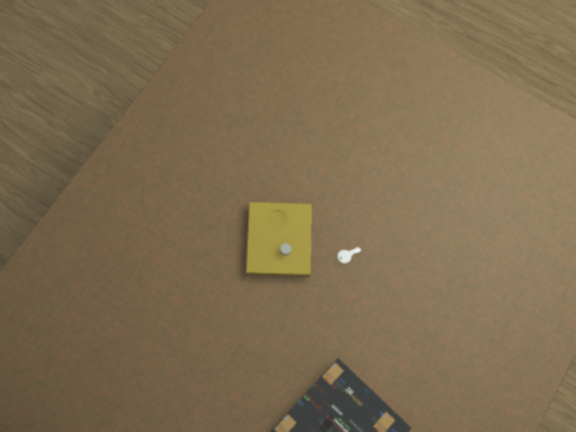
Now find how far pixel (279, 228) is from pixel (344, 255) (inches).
approx. 4.7 inches
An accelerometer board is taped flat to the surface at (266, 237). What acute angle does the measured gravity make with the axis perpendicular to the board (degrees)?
approx. 0 degrees
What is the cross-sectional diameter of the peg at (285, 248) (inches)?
approx. 0.7 inches
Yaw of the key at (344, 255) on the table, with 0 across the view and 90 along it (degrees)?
approx. 34 degrees
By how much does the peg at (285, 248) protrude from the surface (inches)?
approx. 0.5 inches
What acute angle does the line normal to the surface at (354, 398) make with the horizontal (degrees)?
approx. 90 degrees
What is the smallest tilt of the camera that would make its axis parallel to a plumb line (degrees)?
approx. 16 degrees
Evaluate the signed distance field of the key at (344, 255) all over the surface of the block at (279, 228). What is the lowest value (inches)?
approx. 1.8 inches
